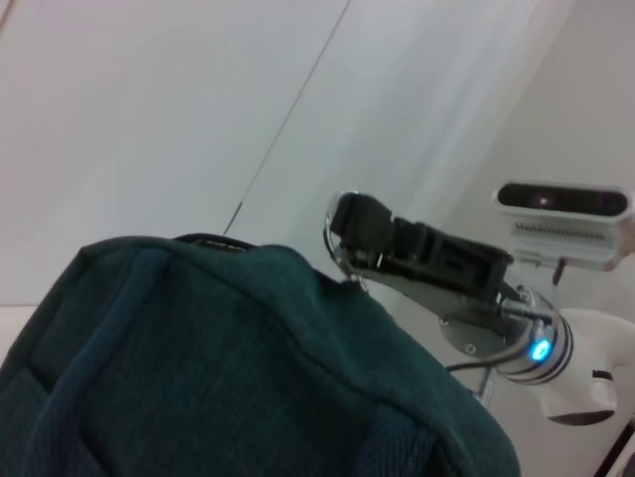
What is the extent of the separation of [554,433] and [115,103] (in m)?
1.626

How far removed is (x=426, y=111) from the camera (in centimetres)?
113.8

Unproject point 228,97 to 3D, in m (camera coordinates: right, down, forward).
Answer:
(-0.084, -0.145, 0.613)

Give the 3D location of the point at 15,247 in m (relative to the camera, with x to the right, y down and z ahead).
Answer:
(-0.238, 0.006, 0.490)

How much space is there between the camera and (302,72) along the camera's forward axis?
701 millimetres

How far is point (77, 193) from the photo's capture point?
0.514 meters

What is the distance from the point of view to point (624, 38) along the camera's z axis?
1.713 m

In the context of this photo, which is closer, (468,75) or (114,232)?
(114,232)

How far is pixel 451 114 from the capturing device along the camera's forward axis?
4.224ft

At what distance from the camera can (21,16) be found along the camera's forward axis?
39.4 centimetres

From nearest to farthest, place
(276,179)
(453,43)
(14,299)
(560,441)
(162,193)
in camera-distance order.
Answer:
(14,299), (162,193), (276,179), (453,43), (560,441)

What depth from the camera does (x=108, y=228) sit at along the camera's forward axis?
568mm

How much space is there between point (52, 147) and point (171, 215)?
0.183 m

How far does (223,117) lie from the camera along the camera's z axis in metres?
0.623

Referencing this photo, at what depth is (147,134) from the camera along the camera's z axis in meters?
0.545

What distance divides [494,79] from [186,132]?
1029mm

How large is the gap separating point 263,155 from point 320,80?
0.120 meters

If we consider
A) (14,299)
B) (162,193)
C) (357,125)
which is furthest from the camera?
(357,125)

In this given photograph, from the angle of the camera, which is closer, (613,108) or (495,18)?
(495,18)

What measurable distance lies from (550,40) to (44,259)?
5.180ft

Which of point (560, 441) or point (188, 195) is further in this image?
point (560, 441)

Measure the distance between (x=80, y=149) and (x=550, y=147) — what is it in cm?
156.2

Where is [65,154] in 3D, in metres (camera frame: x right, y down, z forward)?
(-0.194, -0.068, 0.482)
